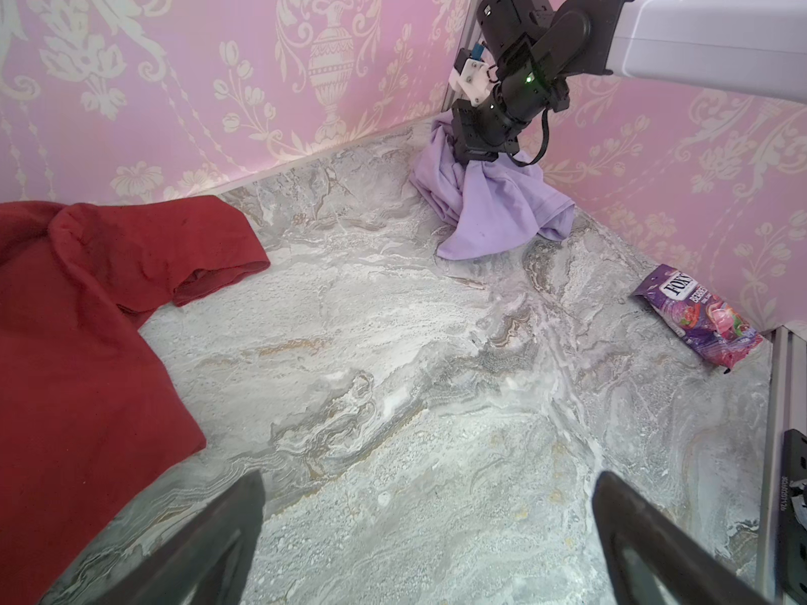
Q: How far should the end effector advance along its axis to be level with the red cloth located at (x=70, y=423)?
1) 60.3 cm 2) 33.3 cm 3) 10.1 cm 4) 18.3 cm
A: 3
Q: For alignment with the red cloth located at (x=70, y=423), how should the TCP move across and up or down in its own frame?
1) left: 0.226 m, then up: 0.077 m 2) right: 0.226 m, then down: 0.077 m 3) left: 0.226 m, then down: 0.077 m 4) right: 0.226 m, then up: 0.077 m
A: 3
